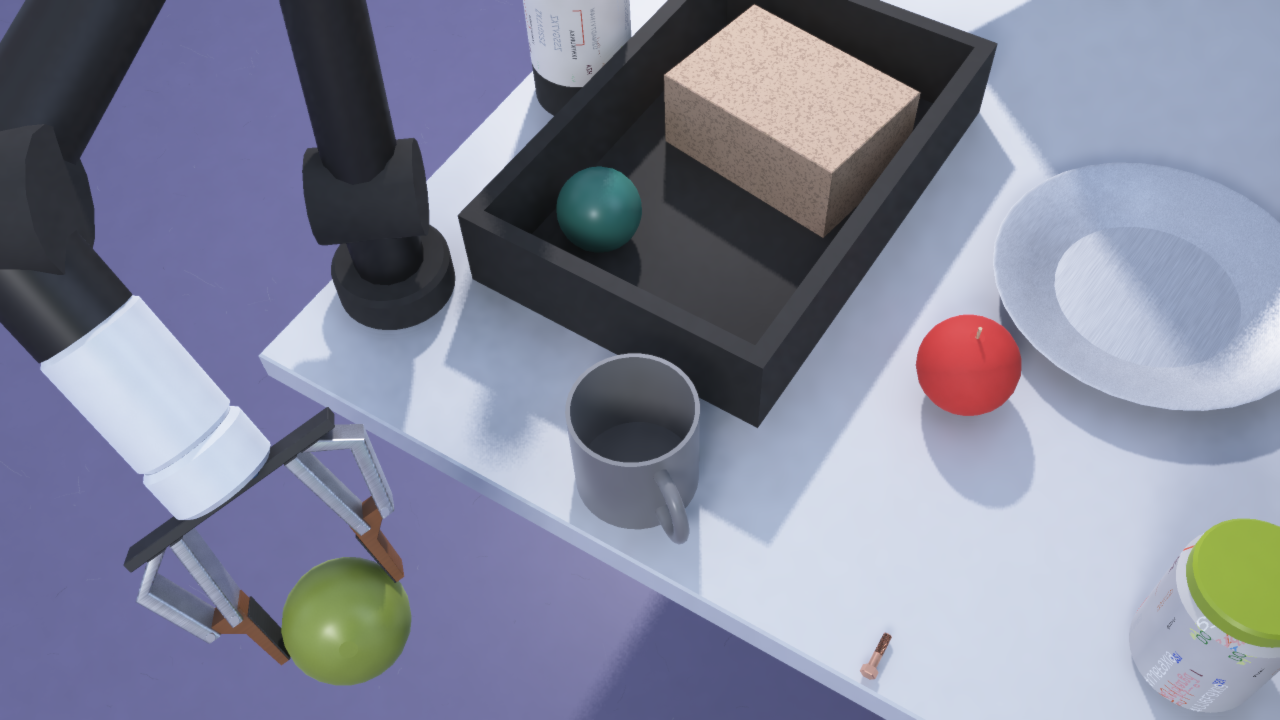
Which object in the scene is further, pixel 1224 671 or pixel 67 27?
pixel 1224 671

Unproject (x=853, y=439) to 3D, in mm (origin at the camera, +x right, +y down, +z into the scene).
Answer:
(152, 56, 845)

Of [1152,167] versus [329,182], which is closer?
[329,182]

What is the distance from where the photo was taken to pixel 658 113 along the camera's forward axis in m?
1.038

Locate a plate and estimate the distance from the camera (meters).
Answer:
(1146, 284), 0.911 meters

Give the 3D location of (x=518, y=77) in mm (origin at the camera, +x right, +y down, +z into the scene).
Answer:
(-220, -511, 2152)

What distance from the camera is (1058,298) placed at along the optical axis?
0.906 meters

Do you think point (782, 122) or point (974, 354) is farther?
point (782, 122)

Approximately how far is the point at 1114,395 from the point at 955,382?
11.8 cm

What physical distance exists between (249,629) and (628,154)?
21.14 inches

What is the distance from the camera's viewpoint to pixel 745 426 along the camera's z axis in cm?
85.4

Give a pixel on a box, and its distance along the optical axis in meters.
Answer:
(788,117), 0.924 meters

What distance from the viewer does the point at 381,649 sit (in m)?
0.620

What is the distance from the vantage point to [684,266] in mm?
938

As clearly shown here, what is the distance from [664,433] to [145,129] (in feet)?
5.284

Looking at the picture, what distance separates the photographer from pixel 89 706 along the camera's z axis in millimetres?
1504

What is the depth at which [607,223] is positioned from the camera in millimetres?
902

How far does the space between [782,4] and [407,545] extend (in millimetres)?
915

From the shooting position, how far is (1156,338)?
88.1cm
